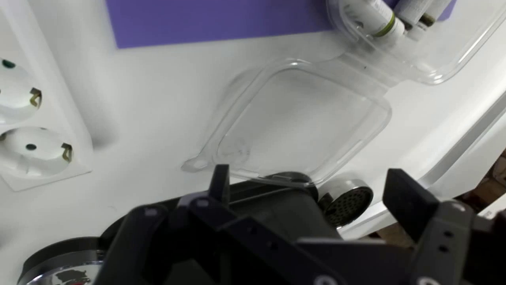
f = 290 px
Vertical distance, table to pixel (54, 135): 33 mm.
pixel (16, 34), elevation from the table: 39 mm.
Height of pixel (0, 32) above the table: 39 mm.
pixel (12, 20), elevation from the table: 38 mm.
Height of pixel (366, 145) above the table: 0 mm.
